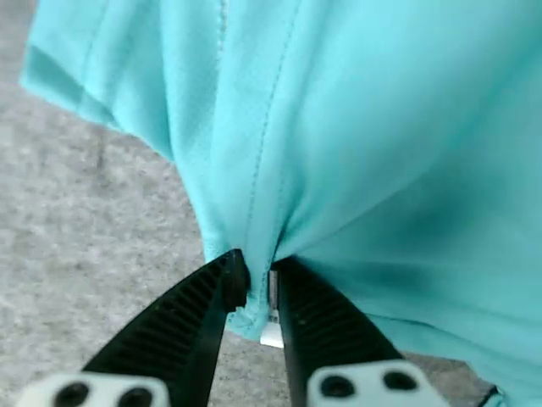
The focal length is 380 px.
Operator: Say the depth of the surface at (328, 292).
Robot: 106 mm
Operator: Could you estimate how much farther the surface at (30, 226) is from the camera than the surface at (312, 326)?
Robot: 34 mm
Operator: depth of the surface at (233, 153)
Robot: 108 mm
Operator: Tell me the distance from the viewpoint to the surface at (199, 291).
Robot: 107 mm
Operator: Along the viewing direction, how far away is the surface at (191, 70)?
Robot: 98 mm
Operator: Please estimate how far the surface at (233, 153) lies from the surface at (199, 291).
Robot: 40 mm
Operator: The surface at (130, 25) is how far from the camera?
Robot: 93 mm
